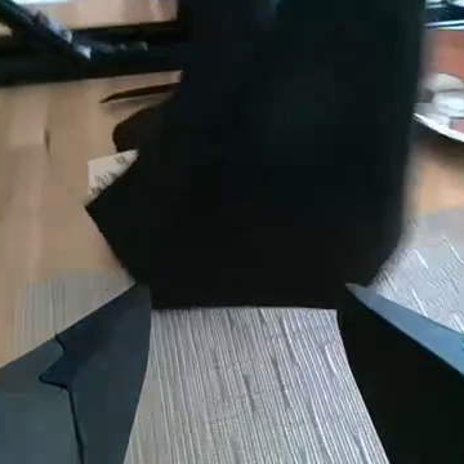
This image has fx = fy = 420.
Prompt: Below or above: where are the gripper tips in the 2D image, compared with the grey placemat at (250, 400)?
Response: above

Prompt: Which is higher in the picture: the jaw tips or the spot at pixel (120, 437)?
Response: the jaw tips

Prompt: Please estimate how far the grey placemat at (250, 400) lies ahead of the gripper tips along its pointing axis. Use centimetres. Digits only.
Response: 10.3

